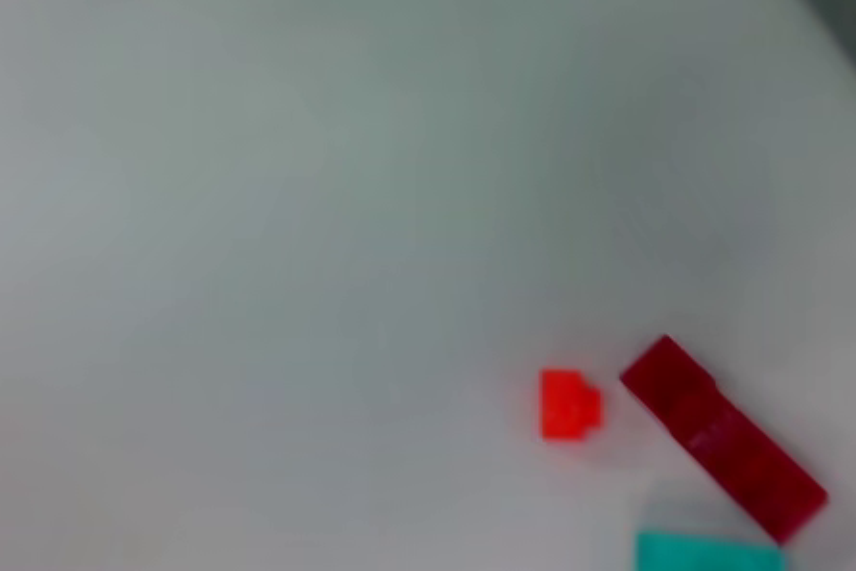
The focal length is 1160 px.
Calculate the distance from the dark red block located at (764, 481) to the teal block located at (670, 560). (in cm)
Answer:
2.8
Edge to edge, how wide is the dark red block located at (764, 481)? (in cm)
Answer:
1.5
The dark red block located at (764, 481) is how far from the camera? (in cm)
Answer:
26.9
Work out how far the teal block located at (670, 560) is from the camera's viewpoint. (in cm)
Answer:
26.8
